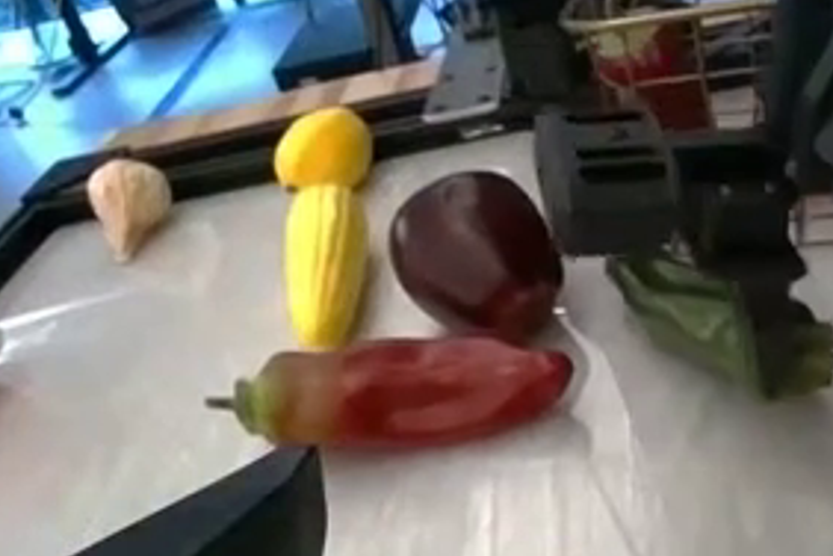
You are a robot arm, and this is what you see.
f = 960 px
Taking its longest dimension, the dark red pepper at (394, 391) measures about 141 mm.
